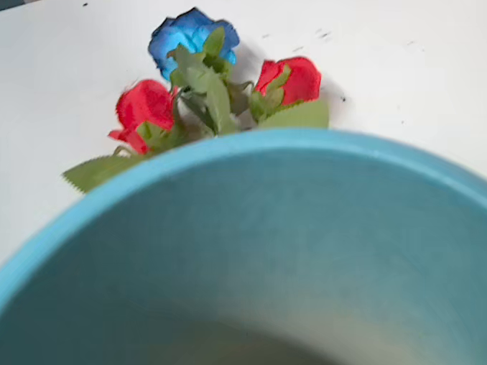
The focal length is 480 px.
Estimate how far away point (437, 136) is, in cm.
40.7
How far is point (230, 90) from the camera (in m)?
0.382
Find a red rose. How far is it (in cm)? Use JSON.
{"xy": [302, 85], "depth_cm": 38.2}
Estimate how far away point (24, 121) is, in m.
0.412
